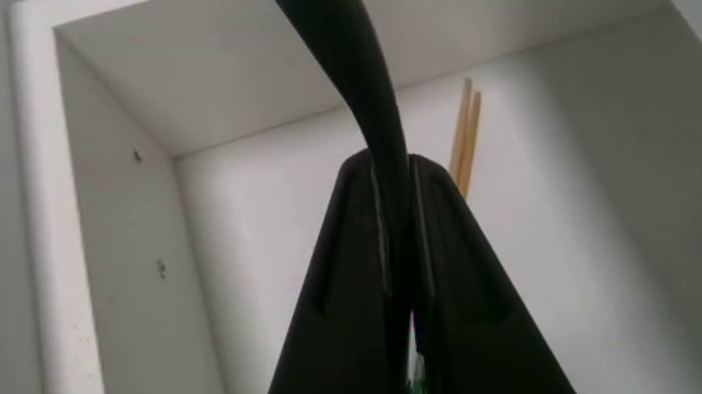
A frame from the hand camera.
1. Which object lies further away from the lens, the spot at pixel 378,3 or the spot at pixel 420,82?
spot at pixel 420,82
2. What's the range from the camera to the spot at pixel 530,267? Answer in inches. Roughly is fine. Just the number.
12
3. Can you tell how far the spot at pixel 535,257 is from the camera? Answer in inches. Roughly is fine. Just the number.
12
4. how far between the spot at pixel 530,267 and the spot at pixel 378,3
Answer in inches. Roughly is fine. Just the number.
7
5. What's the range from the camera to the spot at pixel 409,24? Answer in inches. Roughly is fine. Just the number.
11
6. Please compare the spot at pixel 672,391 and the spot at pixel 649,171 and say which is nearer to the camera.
spot at pixel 672,391
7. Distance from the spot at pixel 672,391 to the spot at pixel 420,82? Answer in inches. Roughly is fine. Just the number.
9
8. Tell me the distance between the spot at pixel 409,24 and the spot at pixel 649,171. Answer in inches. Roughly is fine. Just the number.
7
